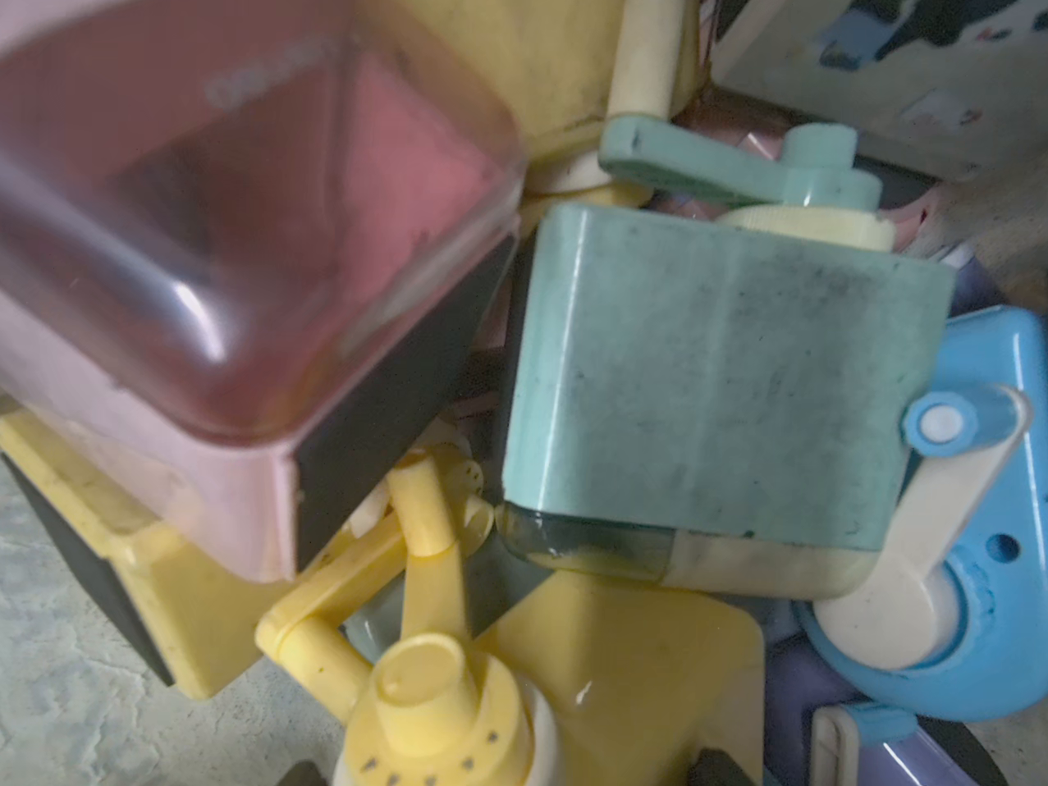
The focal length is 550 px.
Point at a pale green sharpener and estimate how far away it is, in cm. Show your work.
Location: (725, 362)
Edges: (521, 322), (928, 380)
Size in pixels = sqrt((928 - 521)^2 + (380 - 322)^2) = 411 px
Physical size: about 8.4 cm
Distance = focal length * physical size / size in pixels = 550 * 8.4 / 411 = 11.2 cm
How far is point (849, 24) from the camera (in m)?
0.097
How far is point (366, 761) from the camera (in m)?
0.071
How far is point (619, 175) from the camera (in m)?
0.108
